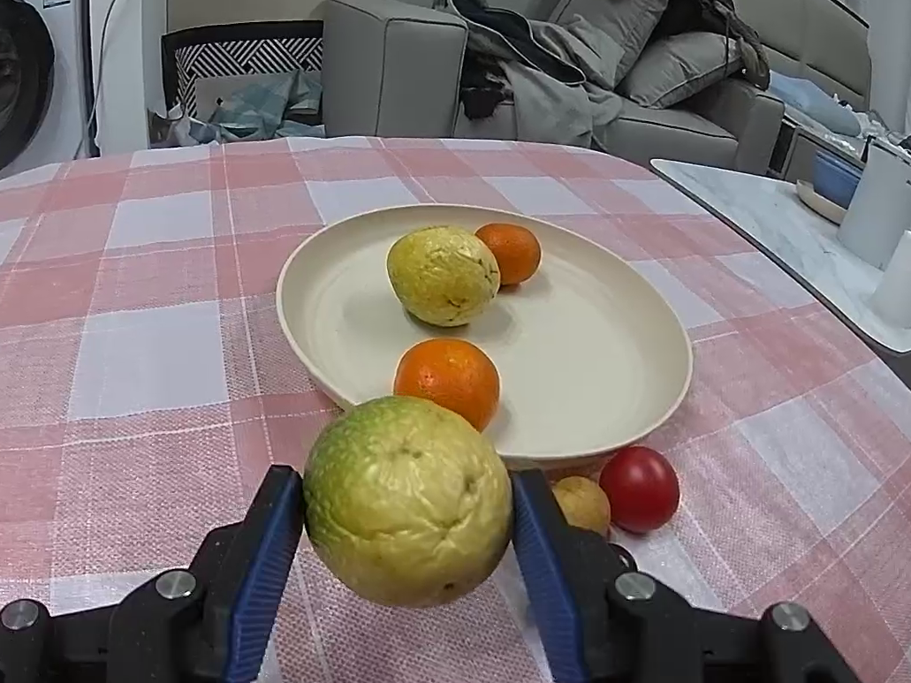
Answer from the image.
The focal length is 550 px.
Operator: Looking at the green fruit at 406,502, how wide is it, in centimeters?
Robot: 4.3 centimetres
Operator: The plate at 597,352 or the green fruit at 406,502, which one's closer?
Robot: The green fruit
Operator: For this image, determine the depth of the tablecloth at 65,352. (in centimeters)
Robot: 22.6 centimetres
